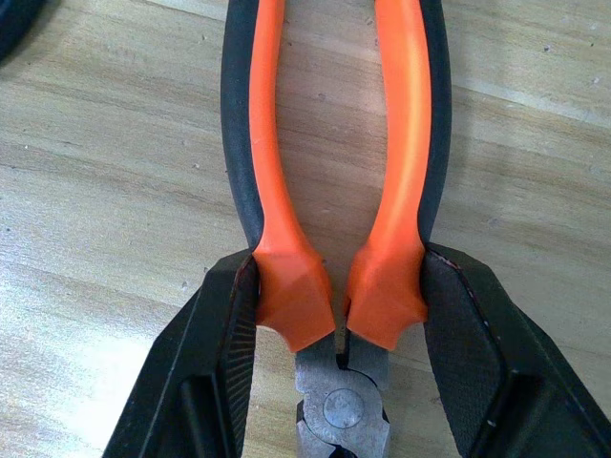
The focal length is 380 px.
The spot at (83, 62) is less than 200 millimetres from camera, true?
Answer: yes
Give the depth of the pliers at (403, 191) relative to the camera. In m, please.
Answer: around 0.087 metres
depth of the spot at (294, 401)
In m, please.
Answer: around 0.102 metres
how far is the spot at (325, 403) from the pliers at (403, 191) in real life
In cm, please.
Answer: around 5.4 centimetres
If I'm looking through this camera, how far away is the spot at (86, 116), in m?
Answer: around 0.106 metres
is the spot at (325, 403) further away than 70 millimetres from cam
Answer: yes
